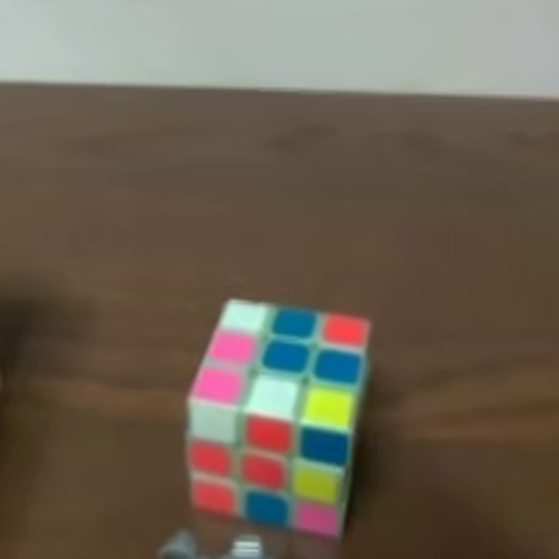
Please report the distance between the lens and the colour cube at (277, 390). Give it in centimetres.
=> approx. 26.2 centimetres
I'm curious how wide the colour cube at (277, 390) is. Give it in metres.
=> approx. 0.054 metres
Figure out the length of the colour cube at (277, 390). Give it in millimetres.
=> approx. 77 millimetres
